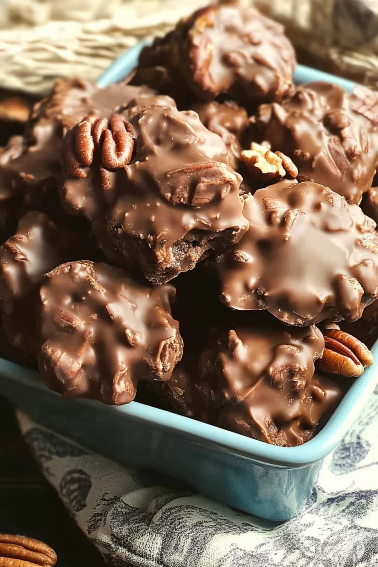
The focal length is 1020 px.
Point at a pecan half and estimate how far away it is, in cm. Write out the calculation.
Position in the image: (198, 183)
Edge pixels: (160, 191), (237, 175)
Size in pixels = √((237 - 160)² + (191 - 175)²) = 79 px
True size ≈ 2.4 cm
Distance = focal length · true size / size in pixels = 1020 · 2.4 / 79 = 31.0 cm
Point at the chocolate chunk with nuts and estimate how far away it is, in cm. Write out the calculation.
Position in the image: (155, 191)
Edge pixels: (65, 144), (240, 236)
Size in pixels = √((240 - 65)² + (236 - 144)²) = 198 px
True size ≈ 6.2 cm
Distance = focal length · true size / size in pixels = 1020 · 6.2 / 198 = 31.9 cm
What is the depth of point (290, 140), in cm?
35.7
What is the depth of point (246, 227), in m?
0.317
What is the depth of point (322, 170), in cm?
35.1
